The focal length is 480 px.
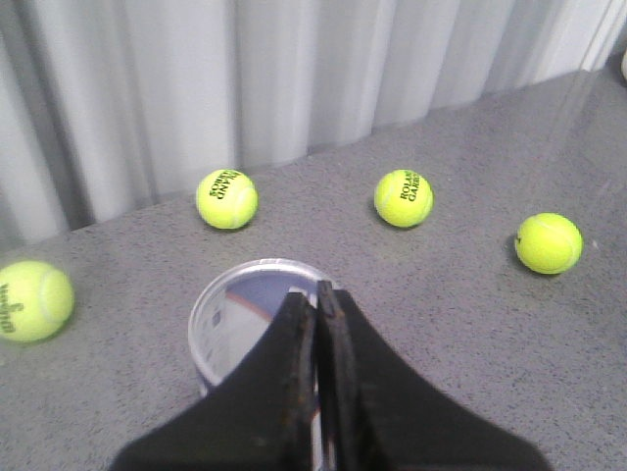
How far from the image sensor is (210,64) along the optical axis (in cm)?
51.8

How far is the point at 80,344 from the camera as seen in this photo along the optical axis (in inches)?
16.97

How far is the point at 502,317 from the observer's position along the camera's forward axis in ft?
1.61

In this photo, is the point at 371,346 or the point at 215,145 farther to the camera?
the point at 215,145

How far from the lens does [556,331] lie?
1.591 ft

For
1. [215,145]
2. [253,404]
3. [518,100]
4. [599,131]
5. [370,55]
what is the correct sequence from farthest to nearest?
[518,100]
[599,131]
[370,55]
[215,145]
[253,404]

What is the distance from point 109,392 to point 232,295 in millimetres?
220

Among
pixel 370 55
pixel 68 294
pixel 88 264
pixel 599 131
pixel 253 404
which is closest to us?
pixel 253 404

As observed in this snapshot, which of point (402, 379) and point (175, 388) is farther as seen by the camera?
point (175, 388)

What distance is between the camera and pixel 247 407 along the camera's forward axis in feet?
0.23

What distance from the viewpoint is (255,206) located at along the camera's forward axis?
0.54 metres

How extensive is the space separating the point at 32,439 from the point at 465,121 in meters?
0.70

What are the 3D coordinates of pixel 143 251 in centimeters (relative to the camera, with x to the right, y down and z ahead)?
(-18.3, 4.1, 51.8)

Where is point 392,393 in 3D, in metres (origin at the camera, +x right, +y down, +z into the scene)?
(0.012, 0.027, 0.074)

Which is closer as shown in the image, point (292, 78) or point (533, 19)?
point (292, 78)

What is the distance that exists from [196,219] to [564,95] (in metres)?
0.71

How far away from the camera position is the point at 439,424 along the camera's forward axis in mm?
65

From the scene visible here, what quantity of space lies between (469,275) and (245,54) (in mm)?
351

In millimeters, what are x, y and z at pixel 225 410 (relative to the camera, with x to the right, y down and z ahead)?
(-13, 28, 69)

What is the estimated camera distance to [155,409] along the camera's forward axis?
39.3cm

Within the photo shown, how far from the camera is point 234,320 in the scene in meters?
0.26

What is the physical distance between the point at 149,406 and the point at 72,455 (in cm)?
6.1

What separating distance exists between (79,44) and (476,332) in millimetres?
461
